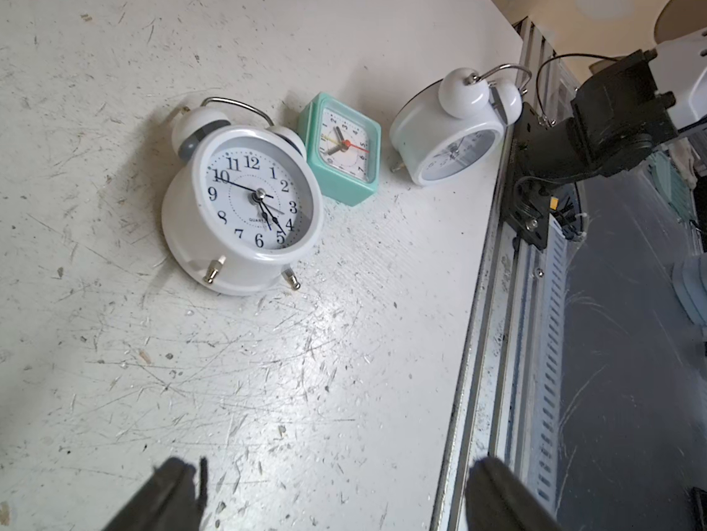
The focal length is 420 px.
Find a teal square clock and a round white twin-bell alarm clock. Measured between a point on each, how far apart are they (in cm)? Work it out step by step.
Teal square clock: at (342, 137), depth ~ 30.8 cm
Round white twin-bell alarm clock: at (454, 118), depth ~ 30.6 cm
Difference in the image plane ~ 8.3 cm
Depth difference = 30.8 - 30.6 = 0.2 cm
Distance = sqrt(difference in the image plane**2 + depth difference**2) = sqrt(8.3**2 + 0.2**2) = 8.3 cm
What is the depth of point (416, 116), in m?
0.320
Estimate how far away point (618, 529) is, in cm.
38.4
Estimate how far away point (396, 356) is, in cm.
30.5
